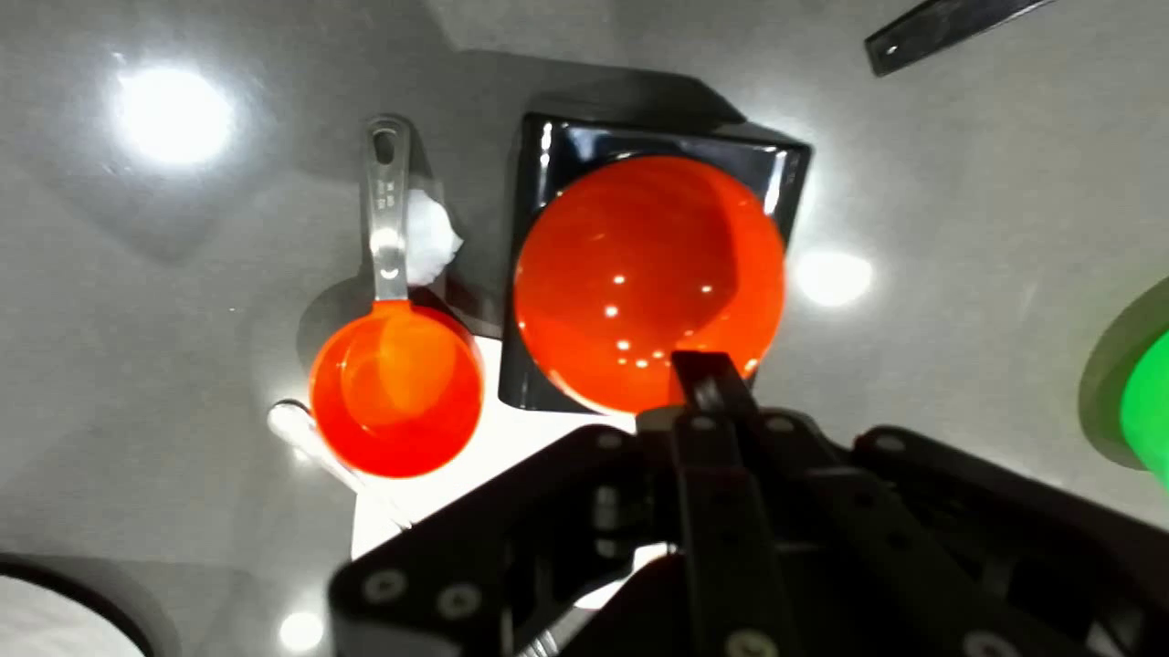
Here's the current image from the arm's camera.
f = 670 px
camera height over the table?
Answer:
Around 11.7 in
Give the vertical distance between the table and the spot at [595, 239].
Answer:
Around 4.5 in
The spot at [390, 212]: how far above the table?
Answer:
Around 0.8 in
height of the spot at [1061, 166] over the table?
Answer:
Around 0.0 in
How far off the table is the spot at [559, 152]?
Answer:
Around 3.0 in
